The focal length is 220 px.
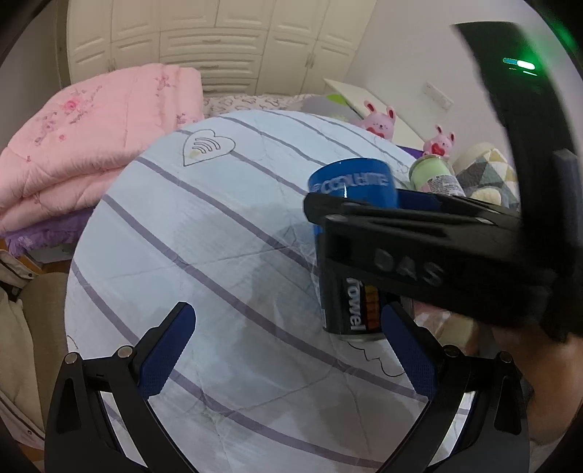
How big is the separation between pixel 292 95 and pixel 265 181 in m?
1.883

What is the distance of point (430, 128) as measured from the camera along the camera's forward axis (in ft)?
3.278

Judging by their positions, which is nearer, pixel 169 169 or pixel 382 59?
pixel 169 169

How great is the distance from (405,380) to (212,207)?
0.222 meters

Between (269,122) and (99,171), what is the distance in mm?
509

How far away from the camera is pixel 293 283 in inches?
6.58

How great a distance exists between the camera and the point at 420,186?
0.249m

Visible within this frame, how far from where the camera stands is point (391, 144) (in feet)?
1.132

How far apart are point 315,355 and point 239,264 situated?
86 mm

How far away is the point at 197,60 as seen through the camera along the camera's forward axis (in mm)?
1143

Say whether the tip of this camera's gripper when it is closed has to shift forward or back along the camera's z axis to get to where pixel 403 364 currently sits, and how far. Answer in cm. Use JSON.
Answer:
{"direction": "back", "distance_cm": 5.4}

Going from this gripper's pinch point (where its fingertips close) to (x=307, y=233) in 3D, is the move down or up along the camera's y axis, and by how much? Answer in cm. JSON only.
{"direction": "up", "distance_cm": 4.0}

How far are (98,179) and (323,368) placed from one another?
675 millimetres

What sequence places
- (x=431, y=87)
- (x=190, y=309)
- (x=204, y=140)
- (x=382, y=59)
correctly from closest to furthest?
(x=190, y=309), (x=204, y=140), (x=431, y=87), (x=382, y=59)

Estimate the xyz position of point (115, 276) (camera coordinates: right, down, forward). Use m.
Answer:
(-0.130, 0.028, 0.132)

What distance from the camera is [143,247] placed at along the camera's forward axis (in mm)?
151

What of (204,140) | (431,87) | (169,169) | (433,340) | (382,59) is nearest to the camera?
(433,340)

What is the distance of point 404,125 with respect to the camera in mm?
1124

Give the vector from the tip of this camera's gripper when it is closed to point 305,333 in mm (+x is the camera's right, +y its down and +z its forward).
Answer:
(14, 32, 18)

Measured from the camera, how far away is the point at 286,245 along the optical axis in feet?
0.602

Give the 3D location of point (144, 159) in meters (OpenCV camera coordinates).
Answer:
(-0.156, -0.088, 0.199)

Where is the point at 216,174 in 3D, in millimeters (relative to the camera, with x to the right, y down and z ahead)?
(-69, -64, 206)

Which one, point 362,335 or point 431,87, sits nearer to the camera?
point 362,335

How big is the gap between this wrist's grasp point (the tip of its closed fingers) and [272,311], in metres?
0.028

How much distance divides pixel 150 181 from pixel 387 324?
0.739 ft

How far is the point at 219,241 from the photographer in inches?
6.71

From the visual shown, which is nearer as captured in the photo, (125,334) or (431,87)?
(125,334)
